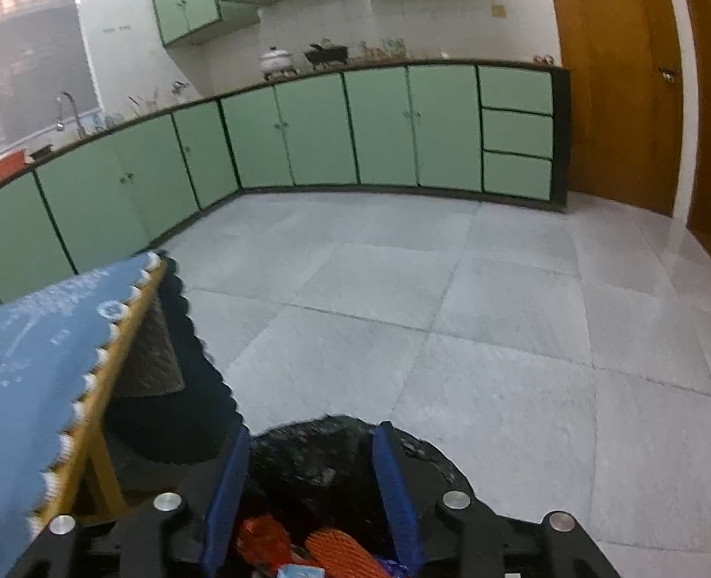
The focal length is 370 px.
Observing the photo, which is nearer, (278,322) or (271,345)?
(271,345)

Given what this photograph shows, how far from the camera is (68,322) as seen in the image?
1.014 ft

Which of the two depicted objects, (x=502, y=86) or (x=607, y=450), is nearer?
(x=607, y=450)

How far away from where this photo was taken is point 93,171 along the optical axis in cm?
147.2

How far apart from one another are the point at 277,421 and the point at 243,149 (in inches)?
83.64

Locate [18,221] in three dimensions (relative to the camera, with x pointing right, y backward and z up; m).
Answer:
(-1.516, -1.130, 0.385)

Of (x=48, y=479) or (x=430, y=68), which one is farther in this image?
(x=430, y=68)

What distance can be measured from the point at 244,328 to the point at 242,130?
5.657ft

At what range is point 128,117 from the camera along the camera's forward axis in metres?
2.05

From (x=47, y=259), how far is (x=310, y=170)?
163.9 centimetres

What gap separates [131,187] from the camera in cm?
171.8

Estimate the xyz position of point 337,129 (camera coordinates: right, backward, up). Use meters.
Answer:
(-0.085, -2.037, 0.957)

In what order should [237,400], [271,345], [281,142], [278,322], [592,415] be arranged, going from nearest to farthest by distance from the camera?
[592,415] → [237,400] → [271,345] → [278,322] → [281,142]

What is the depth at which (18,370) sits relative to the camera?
0.25 metres

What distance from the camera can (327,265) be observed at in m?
1.44

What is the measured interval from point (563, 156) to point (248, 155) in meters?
1.99

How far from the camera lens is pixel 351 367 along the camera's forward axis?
94.5 centimetres

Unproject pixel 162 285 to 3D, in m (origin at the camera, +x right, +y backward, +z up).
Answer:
(-0.270, -0.465, 0.011)

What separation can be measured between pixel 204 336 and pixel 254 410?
410 mm

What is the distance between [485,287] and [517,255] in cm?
30.0

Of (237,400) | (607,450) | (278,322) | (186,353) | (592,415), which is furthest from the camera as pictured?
(278,322)

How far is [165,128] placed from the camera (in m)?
1.86

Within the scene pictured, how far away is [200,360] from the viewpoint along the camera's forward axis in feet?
1.78
